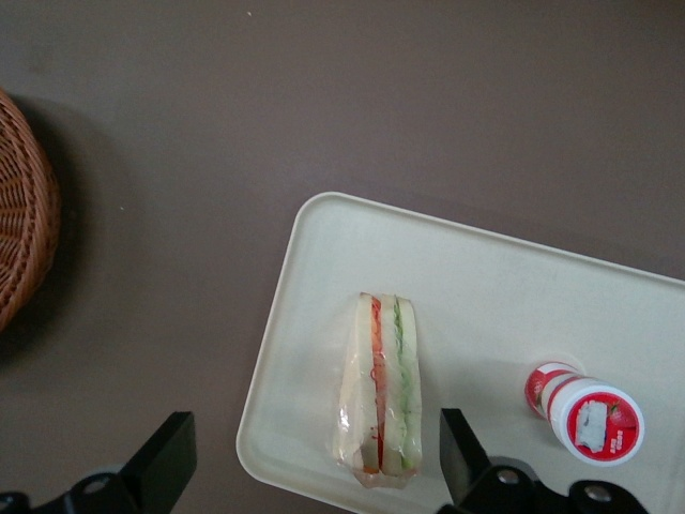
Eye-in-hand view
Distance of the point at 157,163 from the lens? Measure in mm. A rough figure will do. Roughly 396 mm
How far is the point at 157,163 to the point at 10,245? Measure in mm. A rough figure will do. Roughly 159 mm
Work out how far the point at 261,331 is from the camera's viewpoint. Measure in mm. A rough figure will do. Roughly 382 mm
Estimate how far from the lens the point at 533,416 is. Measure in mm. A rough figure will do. Roughly 353 mm
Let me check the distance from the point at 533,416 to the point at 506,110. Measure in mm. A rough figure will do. Roughly 267 mm
